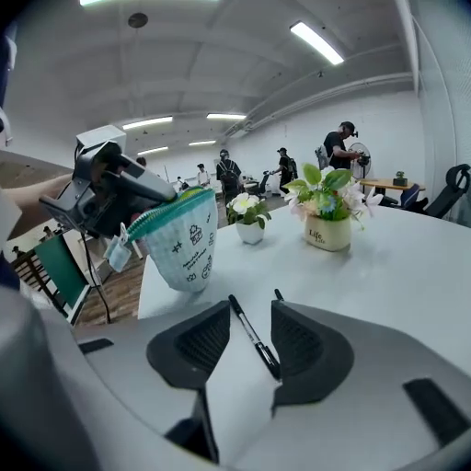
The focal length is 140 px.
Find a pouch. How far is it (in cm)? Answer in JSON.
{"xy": [182, 241], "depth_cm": 17.5}
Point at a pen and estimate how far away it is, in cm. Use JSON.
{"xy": [252, 334], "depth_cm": 16.3}
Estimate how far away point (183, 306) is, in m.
0.227
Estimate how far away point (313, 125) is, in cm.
301.8
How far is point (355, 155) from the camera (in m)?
1.387
